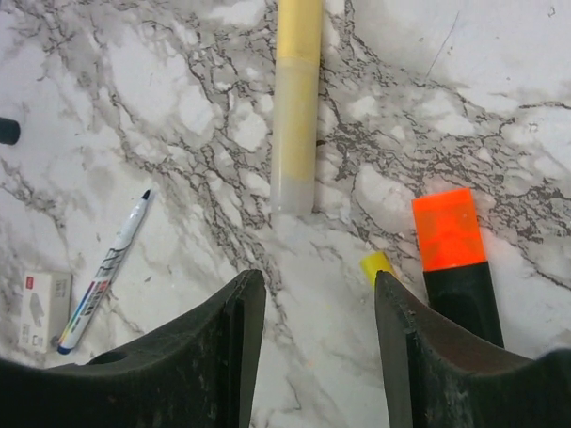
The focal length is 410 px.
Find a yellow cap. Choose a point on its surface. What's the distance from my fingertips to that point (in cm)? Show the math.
Where the fingertips would meet: at (318, 280), depth ~ 14.9 cm
Yellow cap: at (298, 47), depth ~ 20.2 cm
Ahead = object depth - fingertip depth = 20.2 - 14.9 = 5.3 cm
Right of the fingertips ~ -1.2 cm
Down from the fingertips ~ -10.9 cm
Distance = sqrt(ahead**2 + right**2 + down**2) = sqrt(5.3**2 + (-1.2)**2 + (-10.9)**2) = 12.2 cm
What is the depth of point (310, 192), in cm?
20.7
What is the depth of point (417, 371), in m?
0.073
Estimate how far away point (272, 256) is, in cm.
22.4
